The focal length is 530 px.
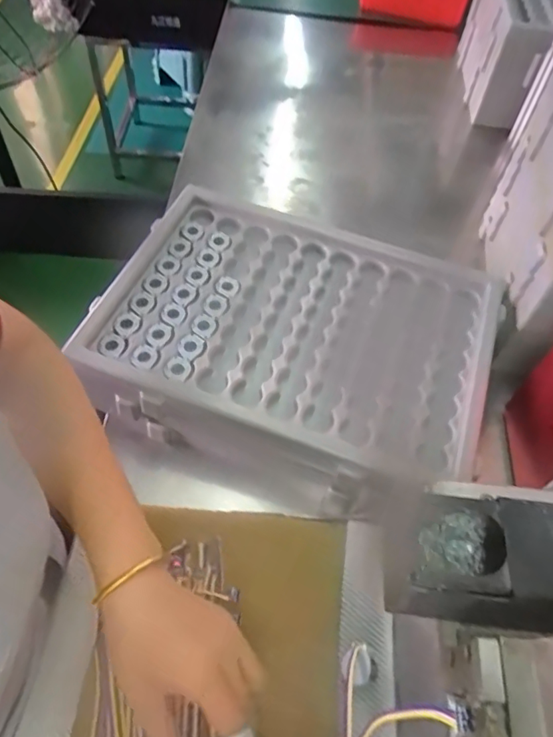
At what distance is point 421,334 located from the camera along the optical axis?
55.5 centimetres

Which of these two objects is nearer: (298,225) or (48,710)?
(48,710)

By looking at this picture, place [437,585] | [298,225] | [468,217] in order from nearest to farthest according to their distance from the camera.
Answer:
[437,585]
[298,225]
[468,217]

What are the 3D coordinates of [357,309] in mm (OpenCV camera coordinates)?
(90, -66, 581)

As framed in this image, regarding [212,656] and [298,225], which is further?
[298,225]

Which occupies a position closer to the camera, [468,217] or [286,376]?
[286,376]

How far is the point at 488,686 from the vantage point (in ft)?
0.80

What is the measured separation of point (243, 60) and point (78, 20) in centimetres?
92.4

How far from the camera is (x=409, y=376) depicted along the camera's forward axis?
52.6 centimetres

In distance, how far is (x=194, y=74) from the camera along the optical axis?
242.9 centimetres

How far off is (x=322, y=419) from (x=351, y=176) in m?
1.10

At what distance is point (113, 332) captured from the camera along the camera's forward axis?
1.757 feet

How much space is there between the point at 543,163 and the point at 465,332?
22.5 cm

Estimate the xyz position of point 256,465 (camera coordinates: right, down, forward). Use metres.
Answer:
(-0.020, 0.098, 0.533)

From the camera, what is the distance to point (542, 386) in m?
0.51

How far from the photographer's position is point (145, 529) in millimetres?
361

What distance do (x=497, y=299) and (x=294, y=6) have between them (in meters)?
1.20

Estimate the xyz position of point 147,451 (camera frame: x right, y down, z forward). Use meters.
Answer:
(-0.139, 0.089, 0.567)

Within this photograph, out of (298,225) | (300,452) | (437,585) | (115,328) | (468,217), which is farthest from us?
(468,217)

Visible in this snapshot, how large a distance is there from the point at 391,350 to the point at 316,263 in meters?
0.15

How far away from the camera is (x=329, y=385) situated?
505 mm

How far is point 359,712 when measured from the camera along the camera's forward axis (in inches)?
14.73

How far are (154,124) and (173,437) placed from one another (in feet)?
8.10
